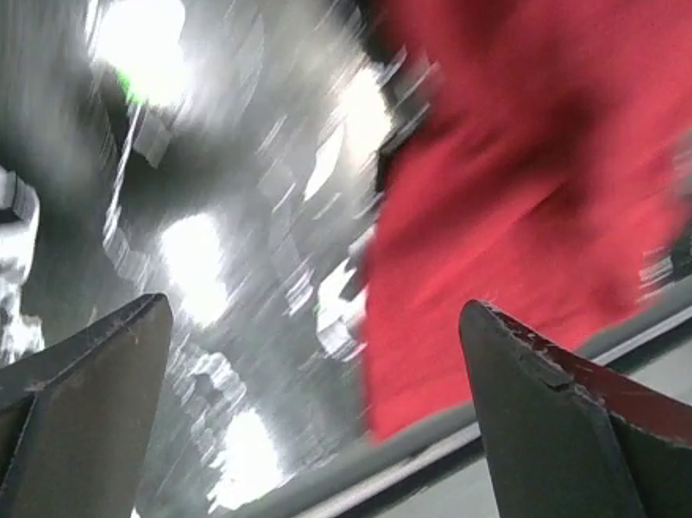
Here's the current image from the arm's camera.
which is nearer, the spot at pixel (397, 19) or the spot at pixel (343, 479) spot at pixel (397, 19)
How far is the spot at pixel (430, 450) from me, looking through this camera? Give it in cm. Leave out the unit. 28.5
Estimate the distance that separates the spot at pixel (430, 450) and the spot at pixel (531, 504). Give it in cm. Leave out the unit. 18.6
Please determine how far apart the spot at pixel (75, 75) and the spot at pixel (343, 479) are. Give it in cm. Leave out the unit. 19.1
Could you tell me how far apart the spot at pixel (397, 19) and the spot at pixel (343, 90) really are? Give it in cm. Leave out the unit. 2.8
